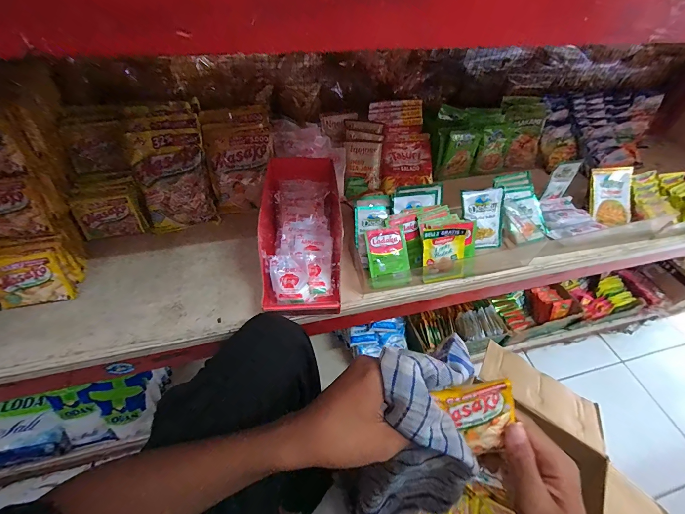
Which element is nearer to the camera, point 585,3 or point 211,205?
point 585,3

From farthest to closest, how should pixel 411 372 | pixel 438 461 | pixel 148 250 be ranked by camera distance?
pixel 148 250 > pixel 438 461 > pixel 411 372

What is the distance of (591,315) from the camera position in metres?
0.902

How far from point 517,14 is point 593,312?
100.2cm

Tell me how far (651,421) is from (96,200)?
1445 millimetres

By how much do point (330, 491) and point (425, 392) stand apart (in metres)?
0.633

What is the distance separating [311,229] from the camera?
0.508 meters

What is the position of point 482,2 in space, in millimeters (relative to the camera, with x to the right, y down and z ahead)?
(88, -161, 192)

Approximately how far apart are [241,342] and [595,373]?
1.111m

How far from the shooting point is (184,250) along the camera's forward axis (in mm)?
524

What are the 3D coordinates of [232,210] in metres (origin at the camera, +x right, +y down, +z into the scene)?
(-0.206, -0.087, 0.569)

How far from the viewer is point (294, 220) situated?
1.693 feet

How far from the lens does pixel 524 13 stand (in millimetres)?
204

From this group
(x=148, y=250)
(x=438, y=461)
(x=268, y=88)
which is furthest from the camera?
(x=268, y=88)

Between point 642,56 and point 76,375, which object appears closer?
point 76,375

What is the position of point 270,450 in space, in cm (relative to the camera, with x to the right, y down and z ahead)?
(-6.0, 16.0, 25.2)

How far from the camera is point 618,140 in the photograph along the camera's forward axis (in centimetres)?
76.4

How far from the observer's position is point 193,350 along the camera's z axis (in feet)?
1.498

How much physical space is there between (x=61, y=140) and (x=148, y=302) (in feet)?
1.048

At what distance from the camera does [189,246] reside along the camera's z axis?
0.533m

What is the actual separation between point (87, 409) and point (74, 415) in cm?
2.8

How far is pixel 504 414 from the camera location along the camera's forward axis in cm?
28.0

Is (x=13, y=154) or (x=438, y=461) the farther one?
(x=13, y=154)
